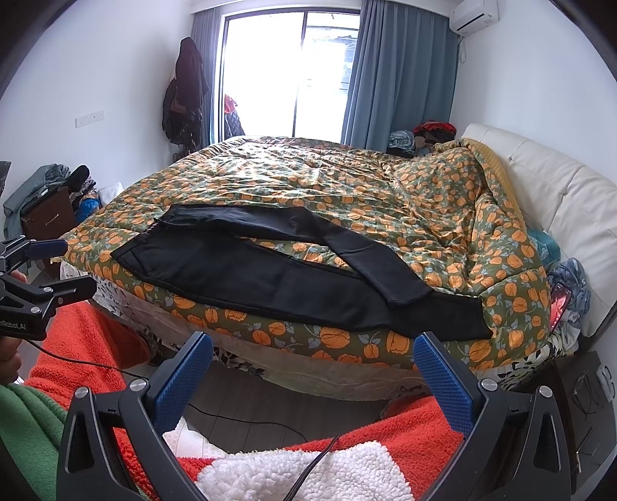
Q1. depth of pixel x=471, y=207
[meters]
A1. 0.899 meters

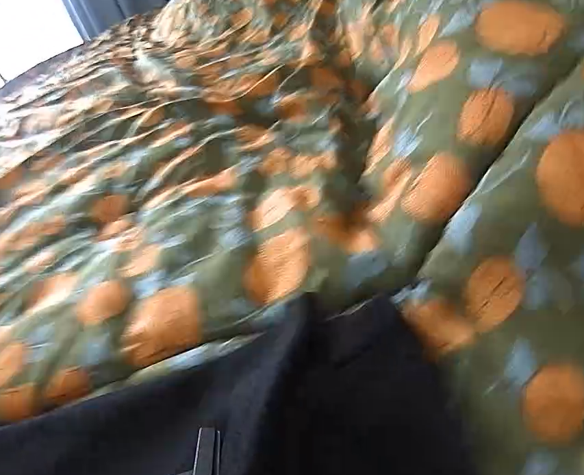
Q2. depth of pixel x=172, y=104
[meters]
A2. 0.480 meters

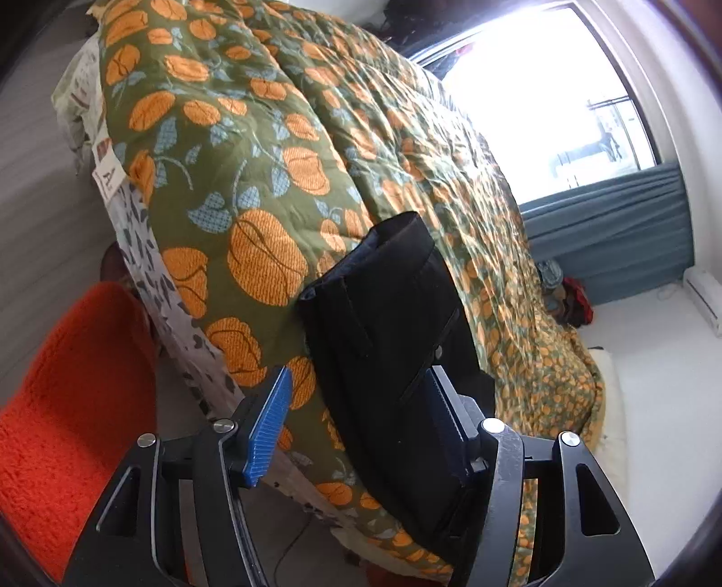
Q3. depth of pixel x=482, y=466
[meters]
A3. 0.062 meters

